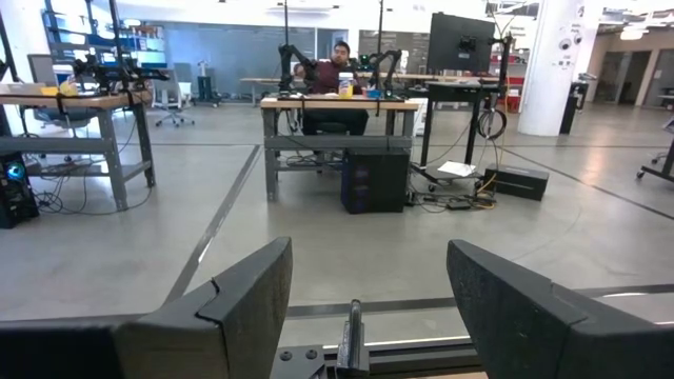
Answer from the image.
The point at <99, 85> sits 236 centimeters from the camera.
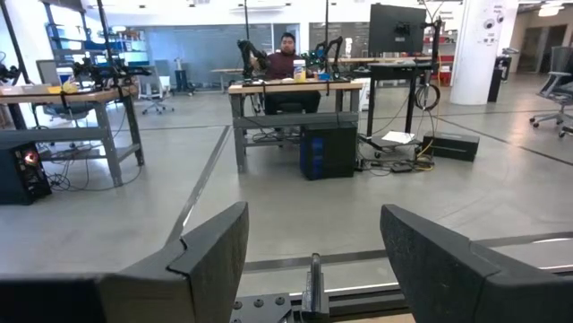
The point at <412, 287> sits 8 centimeters from the camera.
